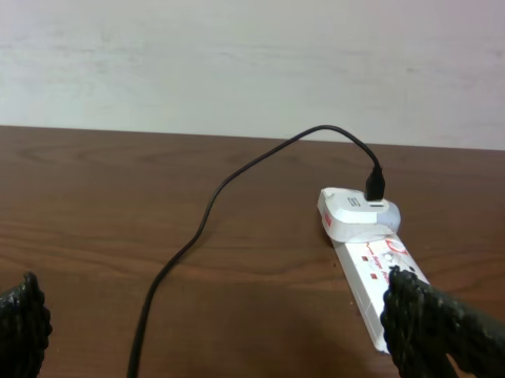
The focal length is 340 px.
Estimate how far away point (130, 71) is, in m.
0.569
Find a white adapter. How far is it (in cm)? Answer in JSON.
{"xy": [361, 222], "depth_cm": 31.9}
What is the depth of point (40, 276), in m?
0.318
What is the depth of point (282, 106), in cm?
58.8
